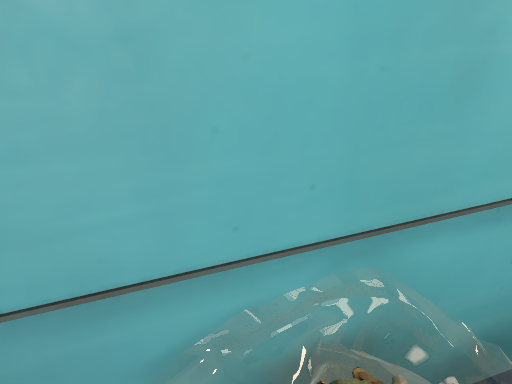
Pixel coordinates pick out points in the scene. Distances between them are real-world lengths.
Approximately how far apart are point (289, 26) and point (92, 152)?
147mm

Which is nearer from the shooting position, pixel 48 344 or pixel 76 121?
pixel 76 121

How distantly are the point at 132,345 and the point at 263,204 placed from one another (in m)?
0.182

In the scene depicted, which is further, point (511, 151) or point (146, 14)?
point (511, 151)

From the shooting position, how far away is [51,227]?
23.3 cm

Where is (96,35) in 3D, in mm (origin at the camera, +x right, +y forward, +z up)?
(-88, 195, 86)

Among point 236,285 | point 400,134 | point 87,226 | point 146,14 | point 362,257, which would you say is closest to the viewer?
point 146,14

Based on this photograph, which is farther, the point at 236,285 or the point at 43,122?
the point at 236,285

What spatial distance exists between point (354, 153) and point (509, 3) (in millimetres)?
156

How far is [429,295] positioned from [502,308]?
0.147 metres

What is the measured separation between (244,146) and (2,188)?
153 millimetres

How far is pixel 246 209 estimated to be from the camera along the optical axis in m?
0.270

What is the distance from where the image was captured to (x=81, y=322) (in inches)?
11.58

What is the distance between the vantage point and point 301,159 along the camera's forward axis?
26.6cm

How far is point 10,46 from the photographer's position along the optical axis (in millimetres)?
186

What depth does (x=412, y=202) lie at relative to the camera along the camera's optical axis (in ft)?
1.044

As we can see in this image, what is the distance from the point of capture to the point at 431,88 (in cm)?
27.3

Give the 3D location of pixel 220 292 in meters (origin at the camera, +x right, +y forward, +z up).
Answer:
(-0.033, 0.324, -0.092)

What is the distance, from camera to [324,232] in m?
0.303

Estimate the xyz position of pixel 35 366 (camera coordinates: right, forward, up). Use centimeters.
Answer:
(-18.7, 29.9, -14.8)

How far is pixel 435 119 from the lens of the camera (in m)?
0.286

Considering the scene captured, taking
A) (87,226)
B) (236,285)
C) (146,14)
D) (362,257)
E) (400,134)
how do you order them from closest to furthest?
1. (146,14)
2. (87,226)
3. (400,134)
4. (236,285)
5. (362,257)

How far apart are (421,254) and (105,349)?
329 mm
